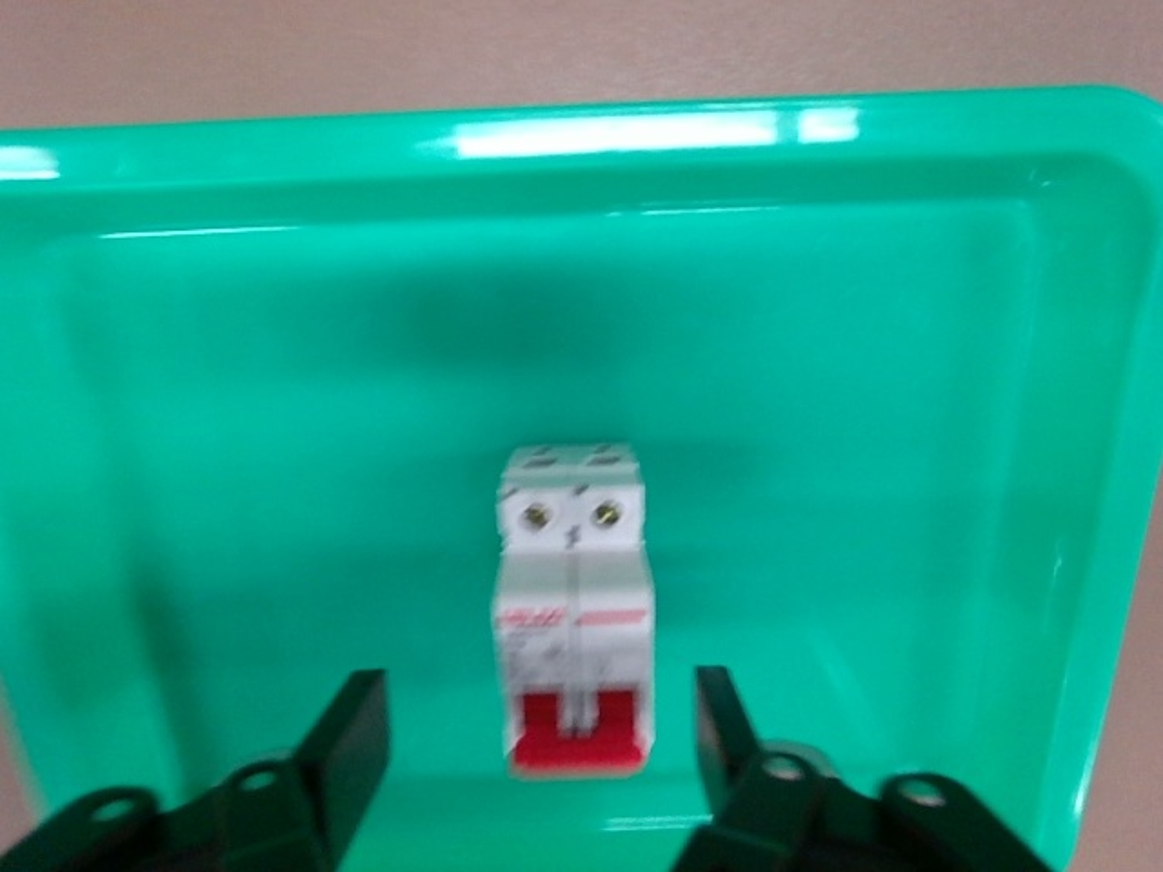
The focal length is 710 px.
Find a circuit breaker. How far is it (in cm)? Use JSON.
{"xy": [576, 611], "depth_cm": 15.9}
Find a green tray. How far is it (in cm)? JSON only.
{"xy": [582, 129], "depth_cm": 16.1}
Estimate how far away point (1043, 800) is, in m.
0.22
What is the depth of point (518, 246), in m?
0.20
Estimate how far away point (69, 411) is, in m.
0.21
